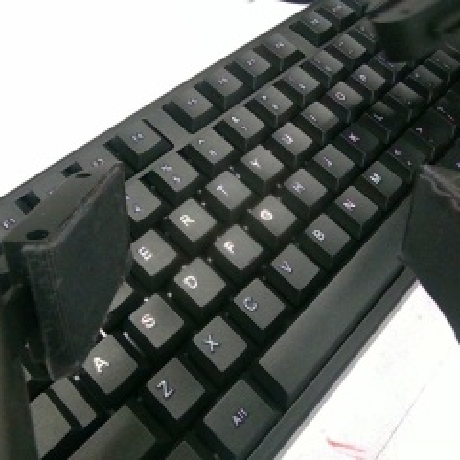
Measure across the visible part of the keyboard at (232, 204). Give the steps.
Real span ≈ 13.1 cm
Edges: (164, 96), (340, 375)
Apparent span = √((340 - 164)² + (375 - 96)²) = 330 px
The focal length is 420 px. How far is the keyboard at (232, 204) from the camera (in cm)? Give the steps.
Depth = focal length × real span / apparent span = 420 × 13.1 / 330 = 16.7 cm
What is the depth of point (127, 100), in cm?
19.9
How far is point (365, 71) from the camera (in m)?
0.196
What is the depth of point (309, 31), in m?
0.205
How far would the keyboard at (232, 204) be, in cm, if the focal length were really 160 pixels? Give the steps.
Depth = focal length × real span / apparent span = 160 × 13.1 / 330 = 6.4 cm
